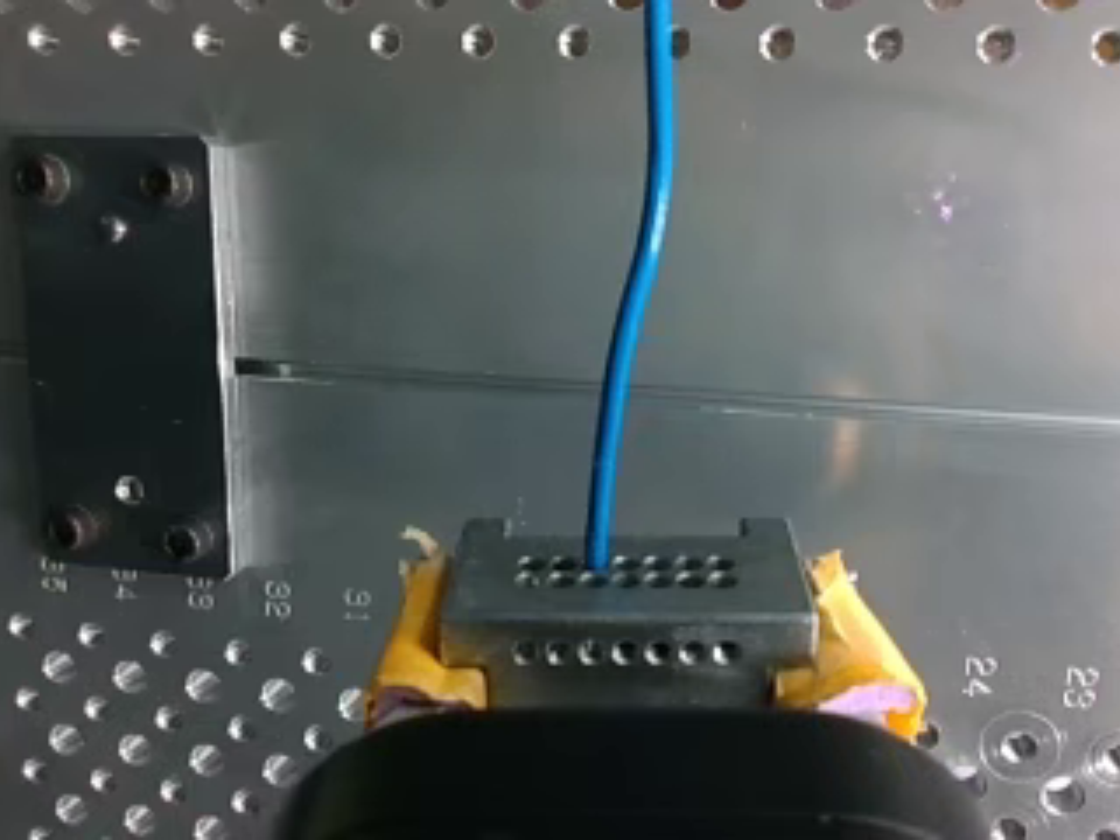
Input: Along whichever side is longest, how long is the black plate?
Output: 98 mm
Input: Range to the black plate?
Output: 241 mm
